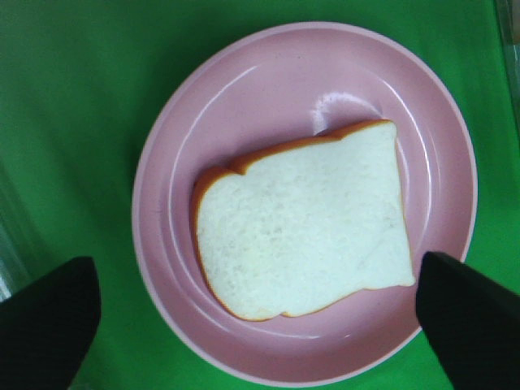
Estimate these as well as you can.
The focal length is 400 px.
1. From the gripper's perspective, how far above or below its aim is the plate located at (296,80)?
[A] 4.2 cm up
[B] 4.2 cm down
[A] 4.2 cm up
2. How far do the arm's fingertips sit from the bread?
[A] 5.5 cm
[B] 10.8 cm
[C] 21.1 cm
[B] 10.8 cm
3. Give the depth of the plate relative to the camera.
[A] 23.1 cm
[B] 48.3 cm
[A] 23.1 cm
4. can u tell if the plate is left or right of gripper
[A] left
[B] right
[B] right
